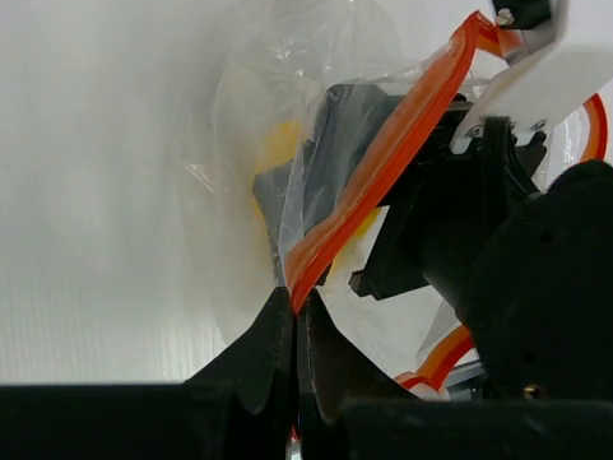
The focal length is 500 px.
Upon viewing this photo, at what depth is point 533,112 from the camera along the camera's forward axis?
185 mm

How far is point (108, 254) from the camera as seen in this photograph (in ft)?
0.869

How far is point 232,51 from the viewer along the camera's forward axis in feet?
1.017

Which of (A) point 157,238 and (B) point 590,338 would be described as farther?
(A) point 157,238

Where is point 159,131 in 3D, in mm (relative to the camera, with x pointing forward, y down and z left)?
(282, -56, 84)

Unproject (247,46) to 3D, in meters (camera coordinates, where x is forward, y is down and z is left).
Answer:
(0.316, -0.116, 0.037)

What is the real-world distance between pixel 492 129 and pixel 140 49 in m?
0.198

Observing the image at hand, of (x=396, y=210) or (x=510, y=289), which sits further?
(x=396, y=210)

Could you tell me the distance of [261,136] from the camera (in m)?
0.319

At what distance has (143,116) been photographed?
277mm

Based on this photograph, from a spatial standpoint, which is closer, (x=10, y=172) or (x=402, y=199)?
(x=402, y=199)

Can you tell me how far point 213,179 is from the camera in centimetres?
30.0

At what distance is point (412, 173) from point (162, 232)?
155 mm

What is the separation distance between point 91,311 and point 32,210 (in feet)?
0.196

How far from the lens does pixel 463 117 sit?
186 millimetres

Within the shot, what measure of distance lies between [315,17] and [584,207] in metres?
0.285

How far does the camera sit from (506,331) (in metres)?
0.110

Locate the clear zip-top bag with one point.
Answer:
[260,70]
